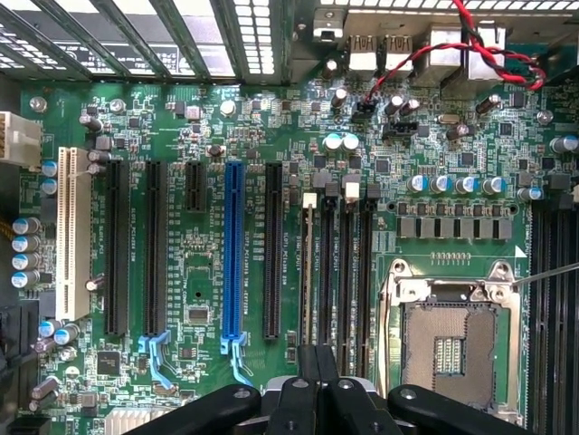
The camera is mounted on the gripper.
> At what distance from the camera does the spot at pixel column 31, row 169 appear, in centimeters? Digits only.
18.5
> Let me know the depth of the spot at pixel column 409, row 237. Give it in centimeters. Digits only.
19.2
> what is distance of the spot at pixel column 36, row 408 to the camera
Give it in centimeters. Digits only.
18.0
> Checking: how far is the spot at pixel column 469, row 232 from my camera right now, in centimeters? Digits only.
18.6
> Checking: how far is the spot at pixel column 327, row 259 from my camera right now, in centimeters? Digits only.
19.0
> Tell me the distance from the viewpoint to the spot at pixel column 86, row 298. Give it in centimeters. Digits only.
18.5
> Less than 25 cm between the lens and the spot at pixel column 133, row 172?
yes
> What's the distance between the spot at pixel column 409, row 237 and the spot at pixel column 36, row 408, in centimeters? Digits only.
21.3
